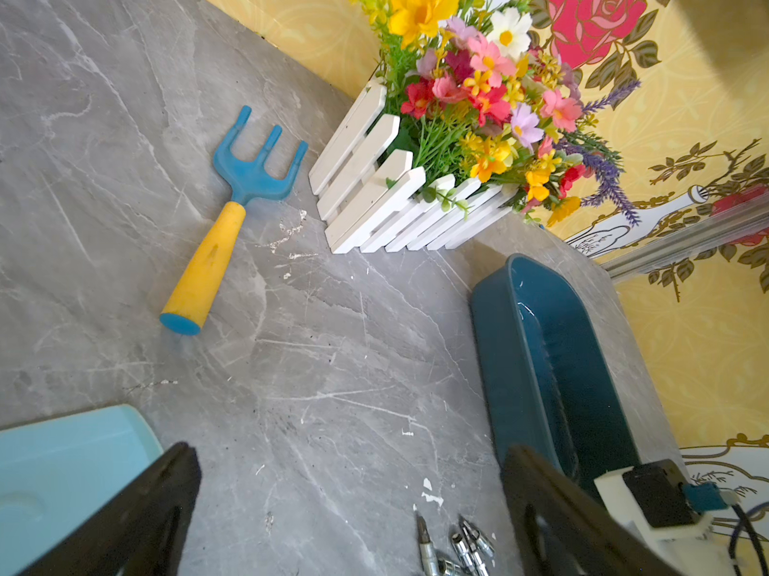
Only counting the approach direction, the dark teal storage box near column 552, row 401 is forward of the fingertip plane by 23.6 cm.
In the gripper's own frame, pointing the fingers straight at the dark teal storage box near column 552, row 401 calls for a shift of 26.3 cm to the right and 22.5 cm down.
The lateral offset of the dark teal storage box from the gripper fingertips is 26.3 cm to the right.
